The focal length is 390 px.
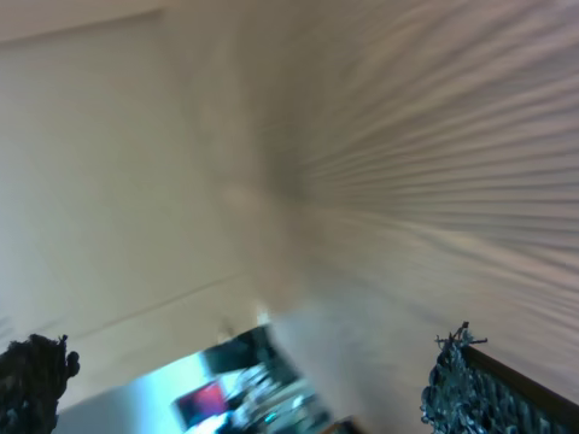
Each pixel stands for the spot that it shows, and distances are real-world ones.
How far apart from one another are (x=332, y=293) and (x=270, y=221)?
0.164 metres

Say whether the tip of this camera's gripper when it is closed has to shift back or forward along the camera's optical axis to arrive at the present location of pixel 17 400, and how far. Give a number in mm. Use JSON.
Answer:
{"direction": "back", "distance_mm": 23}

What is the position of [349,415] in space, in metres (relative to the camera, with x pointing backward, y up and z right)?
(-0.571, -0.285, 0.084)

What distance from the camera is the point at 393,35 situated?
0.746ft

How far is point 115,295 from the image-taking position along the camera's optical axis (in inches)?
32.43

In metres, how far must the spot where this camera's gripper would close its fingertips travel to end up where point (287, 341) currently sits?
0.703

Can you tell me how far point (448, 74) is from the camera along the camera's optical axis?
0.671 ft

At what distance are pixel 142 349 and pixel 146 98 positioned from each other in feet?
1.835

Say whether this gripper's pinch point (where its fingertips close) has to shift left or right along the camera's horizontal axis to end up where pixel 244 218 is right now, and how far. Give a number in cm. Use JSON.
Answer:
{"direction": "left", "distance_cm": 7.6}

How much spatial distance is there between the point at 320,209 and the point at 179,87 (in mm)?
588

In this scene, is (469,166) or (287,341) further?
(287,341)

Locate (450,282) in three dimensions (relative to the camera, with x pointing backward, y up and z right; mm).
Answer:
(-262, -42, 103)

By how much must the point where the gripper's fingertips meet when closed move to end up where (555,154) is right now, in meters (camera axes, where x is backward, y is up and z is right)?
(-0.077, 0.060, 0.119)

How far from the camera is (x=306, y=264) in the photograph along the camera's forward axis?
49.9cm

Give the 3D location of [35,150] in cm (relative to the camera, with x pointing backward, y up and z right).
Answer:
(-73.5, 13.4, -50.8)

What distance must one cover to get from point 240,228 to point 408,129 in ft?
1.854

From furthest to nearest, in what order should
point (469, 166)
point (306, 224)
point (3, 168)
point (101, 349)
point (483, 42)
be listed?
point (101, 349), point (3, 168), point (306, 224), point (469, 166), point (483, 42)

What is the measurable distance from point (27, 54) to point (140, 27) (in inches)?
9.15

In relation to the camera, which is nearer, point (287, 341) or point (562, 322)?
point (562, 322)

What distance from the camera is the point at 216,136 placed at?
0.701 meters

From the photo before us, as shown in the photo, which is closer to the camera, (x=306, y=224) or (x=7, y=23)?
(x=306, y=224)

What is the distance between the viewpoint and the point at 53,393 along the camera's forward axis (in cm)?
8.5

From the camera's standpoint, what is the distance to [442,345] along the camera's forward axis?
29.6 centimetres

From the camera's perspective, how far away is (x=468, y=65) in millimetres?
192

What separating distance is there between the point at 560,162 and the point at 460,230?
0.074 meters

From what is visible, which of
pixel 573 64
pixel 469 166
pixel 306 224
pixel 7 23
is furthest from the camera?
pixel 7 23

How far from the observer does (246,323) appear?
0.955 metres
